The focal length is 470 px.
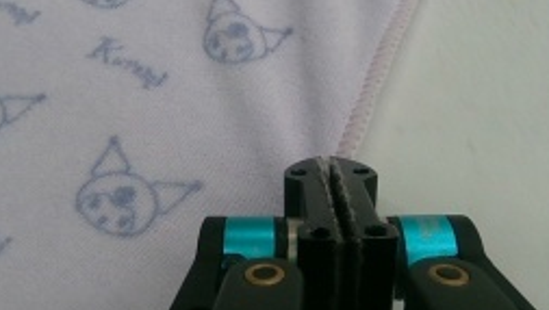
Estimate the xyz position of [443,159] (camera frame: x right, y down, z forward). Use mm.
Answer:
(45, 1, 124)

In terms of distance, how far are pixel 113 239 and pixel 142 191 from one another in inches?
0.58

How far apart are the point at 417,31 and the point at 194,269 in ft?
0.348

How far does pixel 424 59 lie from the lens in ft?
0.464

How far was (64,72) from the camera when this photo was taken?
0.151 meters

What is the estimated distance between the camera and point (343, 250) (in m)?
0.082

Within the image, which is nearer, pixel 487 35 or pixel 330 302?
pixel 330 302

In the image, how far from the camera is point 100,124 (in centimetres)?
14.0

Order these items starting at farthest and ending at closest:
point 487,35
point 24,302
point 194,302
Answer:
1. point 487,35
2. point 24,302
3. point 194,302

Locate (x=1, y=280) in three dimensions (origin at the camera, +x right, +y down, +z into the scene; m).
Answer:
(-0.070, 0.032, 0.118)

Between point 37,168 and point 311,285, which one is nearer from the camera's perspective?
point 311,285

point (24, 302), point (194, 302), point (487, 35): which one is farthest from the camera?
point (487, 35)

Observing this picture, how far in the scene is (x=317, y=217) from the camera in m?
0.083

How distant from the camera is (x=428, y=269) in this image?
72 millimetres

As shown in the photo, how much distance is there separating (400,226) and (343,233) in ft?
0.033

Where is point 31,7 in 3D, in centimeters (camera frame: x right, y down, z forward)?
(-8.4, -5.1, 16.6)

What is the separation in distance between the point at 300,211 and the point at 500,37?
0.093 m

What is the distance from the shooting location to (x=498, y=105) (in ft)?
0.432

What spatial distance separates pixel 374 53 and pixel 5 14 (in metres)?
0.126

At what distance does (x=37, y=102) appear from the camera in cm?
14.6

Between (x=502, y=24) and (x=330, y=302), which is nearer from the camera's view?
(x=330, y=302)

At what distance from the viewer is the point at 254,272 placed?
0.072 metres

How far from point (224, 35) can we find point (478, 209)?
0.090 metres
